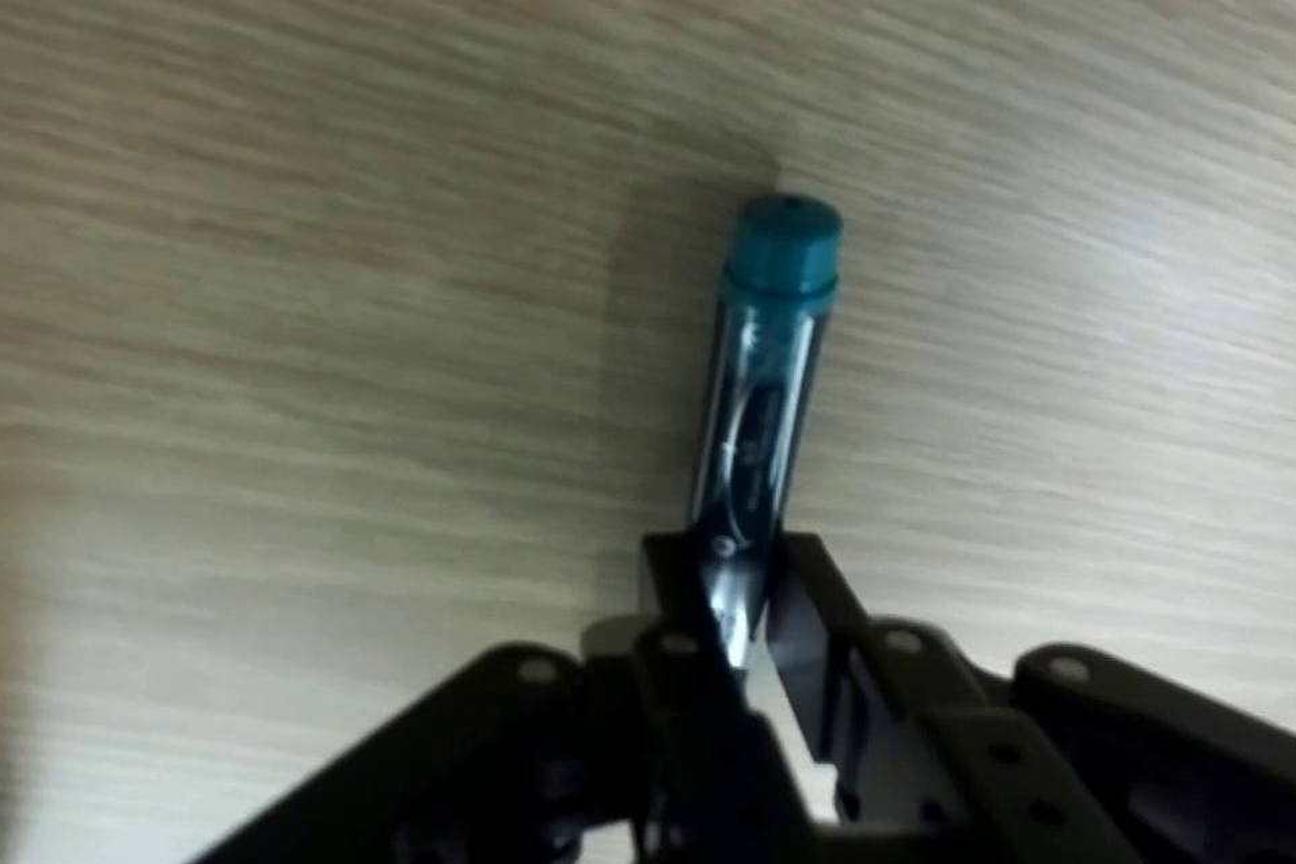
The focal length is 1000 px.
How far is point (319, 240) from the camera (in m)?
0.13
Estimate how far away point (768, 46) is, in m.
0.12
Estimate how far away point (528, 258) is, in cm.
13.6
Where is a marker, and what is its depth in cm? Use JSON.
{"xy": [778, 273], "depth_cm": 12.8}
